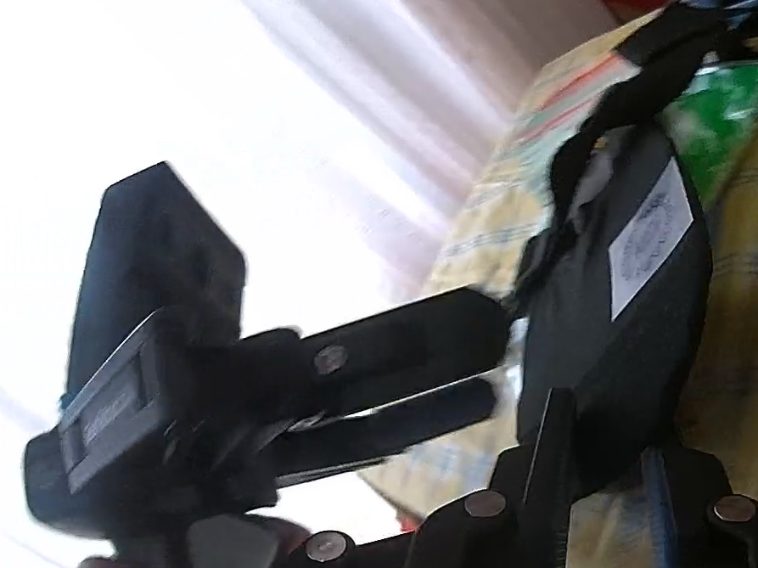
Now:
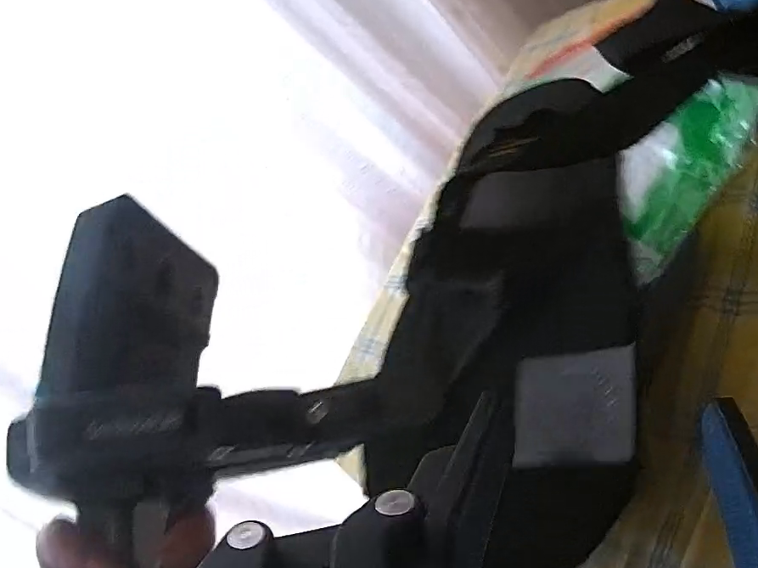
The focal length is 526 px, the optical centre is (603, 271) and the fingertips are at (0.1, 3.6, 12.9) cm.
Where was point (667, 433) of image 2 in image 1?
[712, 391]
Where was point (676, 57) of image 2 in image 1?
[692, 54]
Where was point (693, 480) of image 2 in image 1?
[740, 428]
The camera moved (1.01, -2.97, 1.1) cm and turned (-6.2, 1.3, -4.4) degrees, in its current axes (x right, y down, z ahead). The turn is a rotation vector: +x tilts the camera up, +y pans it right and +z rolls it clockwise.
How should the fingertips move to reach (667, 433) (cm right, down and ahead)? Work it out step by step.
Match in image 1: (712, 391)
Lens distortion: small
Corrected for the turn = (712, 391) rotated by (6.2, -1.3, 4.4) degrees = (691, 339)
Disparity in y = 339 - 433 = -94 px
Pixels from centre = 339 - 271 = 68 px
Depth = (focal length * move down - pixels from centre * move ahead) / disparity = (526 * (-2.97) - 68 * 1.1) / (-94) = (-1562.22 - 74.8) / (-94) = -1637.02 / (-94) = 17.4 cm
Right of the camera ~ 2.2 cm
Down from the camera ~ 5.5 cm
Offset = (right, down, depth) - fingertips = (2.2, 5.5, 17.4) - (0.1, 3.6, 12.9) = (2.1, 1.9, 4.5) cm
Between the fingers? no
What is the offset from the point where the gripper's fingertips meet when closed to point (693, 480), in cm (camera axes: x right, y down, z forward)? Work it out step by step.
Match in image 1: (740, 428)
Lens distortion: large, but it has little effect on this depth
Corrected for the turn = (740, 428) rotated by (6.2, -1.3, 4.4) degrees = (714, 376)
Disparity in y = 376 - 480 = -104 px
Pixels from centre = 376 - 271 = 105 px
Depth = (focal length * move down - pixels from centre * move ahead) / disparity = (526 * (-2.97) - 105 * 1.1) / (-104) = (-1562.22 - 115.5) / (-104) = -1677.72 / (-104) = 16.1 cm
Right of the camera ~ 3.0 cm
Down from the camera ~ 6.9 cm
Offset = (right, down, depth) - fingertips = (3.0, 6.9, 16.1) - (0.1, 3.6, 12.9) = (2.9, 3.3, 3.2) cm
Between the fingers? no
